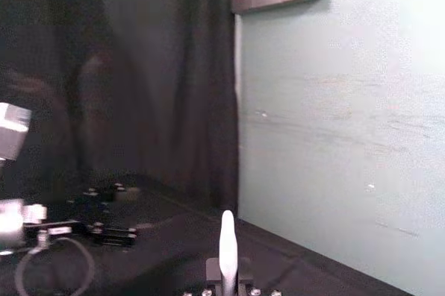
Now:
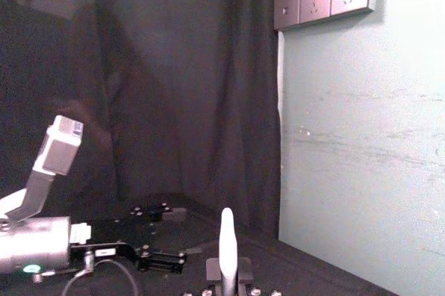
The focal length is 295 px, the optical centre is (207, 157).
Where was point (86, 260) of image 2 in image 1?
[41, 238]
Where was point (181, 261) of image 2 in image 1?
[133, 235]
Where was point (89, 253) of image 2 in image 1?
[43, 231]
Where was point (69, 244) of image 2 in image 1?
[24, 224]
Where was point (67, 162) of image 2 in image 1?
[16, 148]
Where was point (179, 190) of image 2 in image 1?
[141, 171]
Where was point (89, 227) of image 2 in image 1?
[43, 207]
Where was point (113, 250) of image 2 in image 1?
[68, 228]
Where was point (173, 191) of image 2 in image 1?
[135, 173]
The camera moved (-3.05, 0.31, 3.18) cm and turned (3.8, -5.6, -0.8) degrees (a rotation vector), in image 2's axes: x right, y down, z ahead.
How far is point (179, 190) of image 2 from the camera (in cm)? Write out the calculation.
Match in image 1: (141, 171)
Lens distortion: small
Corrected for the turn = (141, 171) rotated by (-3.8, 5.6, 0.8) degrees = (170, 190)
Parallax in x = 170 - 179 = -9 px, too small to triangulate
Estimated depth ≈ 90.7 cm
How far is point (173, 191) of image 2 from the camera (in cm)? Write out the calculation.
Match in image 1: (135, 173)
Lens distortion: small
Corrected for the turn = (135, 173) rotated by (-3.8, 5.6, 0.8) degrees = (164, 191)
Parallax in x = 164 - 173 = -9 px, too small to triangulate
Estimated depth ≈ 90.2 cm
